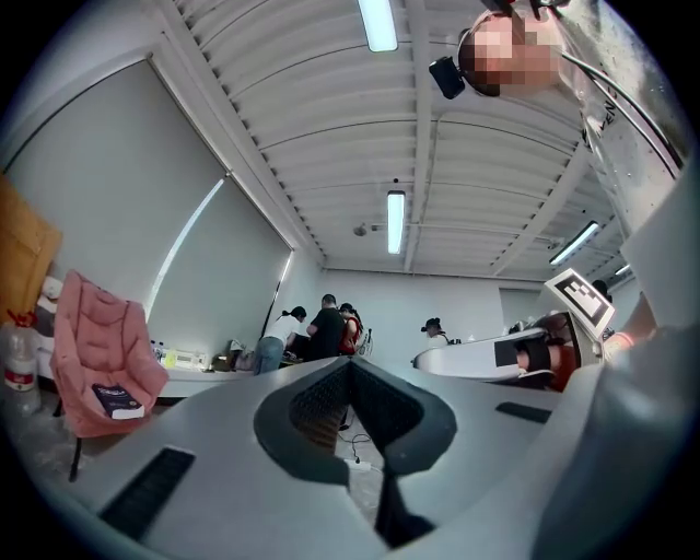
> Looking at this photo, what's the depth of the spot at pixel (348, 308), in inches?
about 86.0 in
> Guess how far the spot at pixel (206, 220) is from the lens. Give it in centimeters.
about 135.2 cm
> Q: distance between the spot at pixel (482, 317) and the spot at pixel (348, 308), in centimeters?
about 264.8 cm
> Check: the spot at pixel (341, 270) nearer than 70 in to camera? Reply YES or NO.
NO
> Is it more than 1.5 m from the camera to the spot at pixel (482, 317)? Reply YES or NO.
YES
